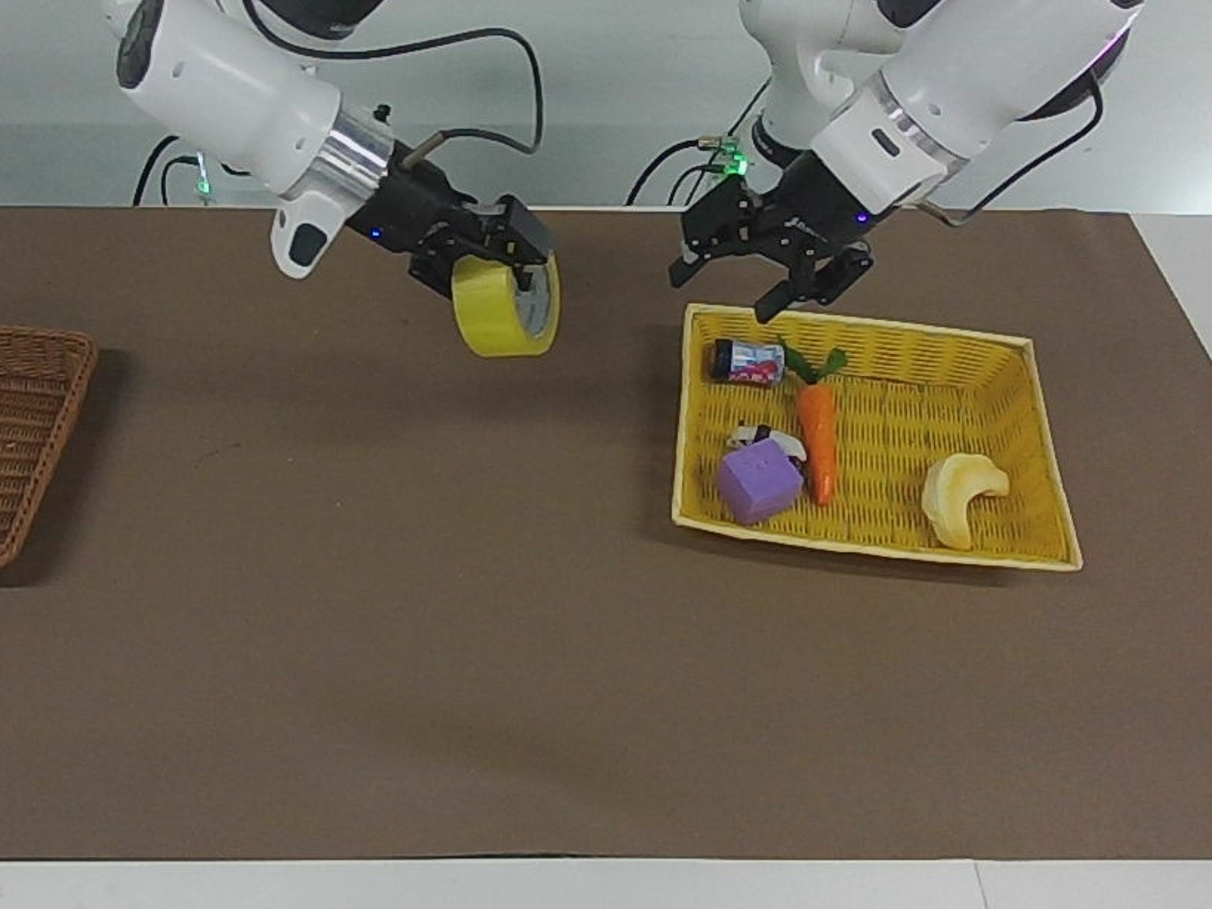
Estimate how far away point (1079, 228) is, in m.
1.237
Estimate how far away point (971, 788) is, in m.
0.816
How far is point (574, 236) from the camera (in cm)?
122.3
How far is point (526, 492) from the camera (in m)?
0.991
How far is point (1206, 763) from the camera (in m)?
0.835
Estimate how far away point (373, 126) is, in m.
0.633
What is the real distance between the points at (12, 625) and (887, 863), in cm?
83.8
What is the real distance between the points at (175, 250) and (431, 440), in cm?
45.8
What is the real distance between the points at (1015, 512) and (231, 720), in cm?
82.3
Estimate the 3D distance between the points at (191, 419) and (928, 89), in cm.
81.6
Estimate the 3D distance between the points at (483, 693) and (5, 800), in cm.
43.1
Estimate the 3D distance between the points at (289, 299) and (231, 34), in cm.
59.3
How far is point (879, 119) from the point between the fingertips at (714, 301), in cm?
21.0
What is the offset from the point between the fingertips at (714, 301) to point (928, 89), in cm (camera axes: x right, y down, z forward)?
8.9, -11.6, -18.6
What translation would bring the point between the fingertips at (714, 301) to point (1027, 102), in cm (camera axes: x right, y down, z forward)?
14.2, -10.3, -20.2
